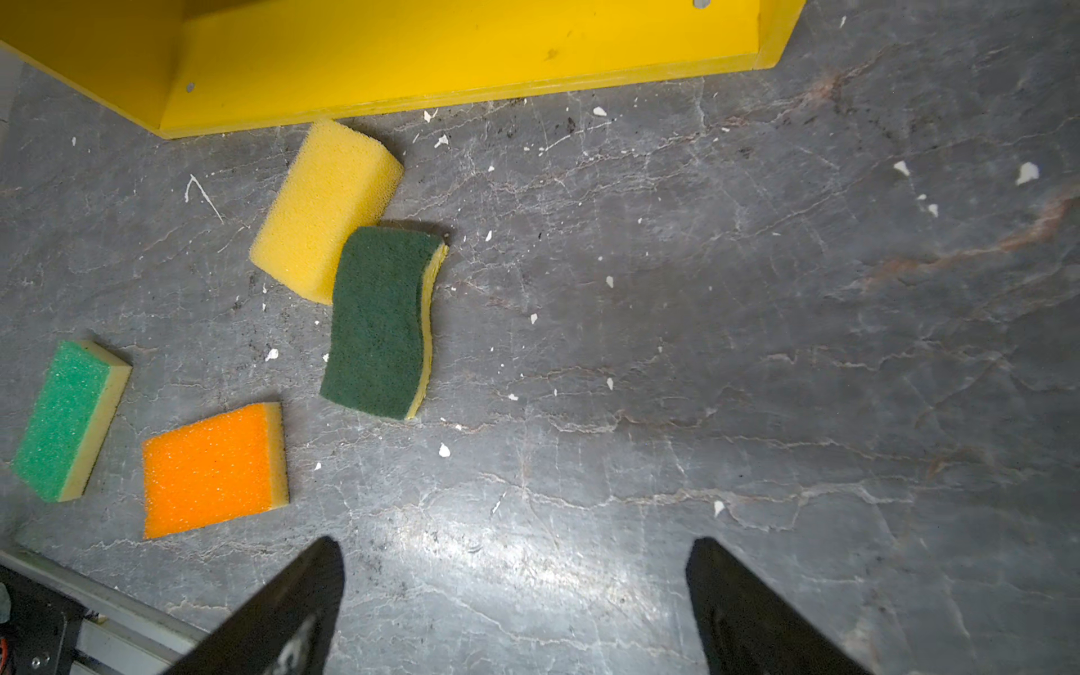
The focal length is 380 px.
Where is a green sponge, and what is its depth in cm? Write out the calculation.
Location: (377, 376)
Opposite edges: (333, 314), (430, 328)
Span in pixels = √((430 - 333)² + (328 - 314)²) = 98 px
Actual span ≈ 6.6 cm
Distance = focal length · actual span / span in pixels = 380 · 6.6 / 98 = 25.6 cm
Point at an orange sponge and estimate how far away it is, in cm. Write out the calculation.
Location: (211, 465)
Opposite edges: (201, 421), (225, 520)
Span in pixels = √((225 - 201)² + (520 - 421)²) = 102 px
Actual span ≈ 6.8 cm
Distance = focal length · actual span / span in pixels = 380 · 6.8 / 102 = 25.3 cm
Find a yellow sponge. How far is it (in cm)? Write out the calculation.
Location: (343, 179)
Opposite edges: (289, 287), (364, 135)
Span in pixels = √((364 - 289)² + (287 - 135)²) = 169 px
Actual span ≈ 11.2 cm
Distance = focal length · actual span / span in pixels = 380 · 11.2 / 169 = 25.2 cm
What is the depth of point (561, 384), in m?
0.227
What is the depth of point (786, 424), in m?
0.192
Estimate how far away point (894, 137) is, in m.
0.195
